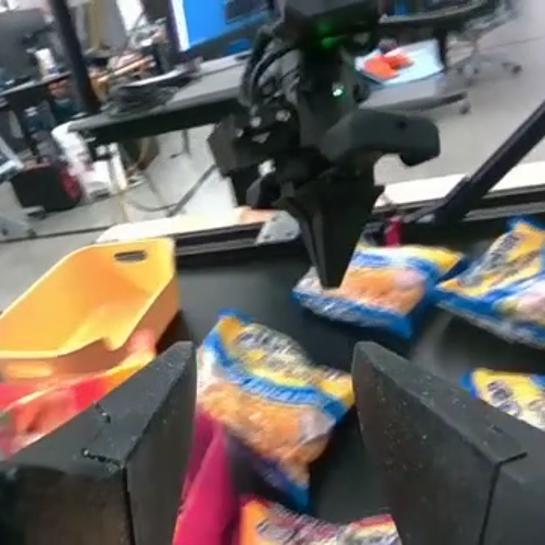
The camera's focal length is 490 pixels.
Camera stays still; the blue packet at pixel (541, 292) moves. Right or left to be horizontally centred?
left

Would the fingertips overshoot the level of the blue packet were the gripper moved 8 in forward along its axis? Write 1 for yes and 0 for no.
0

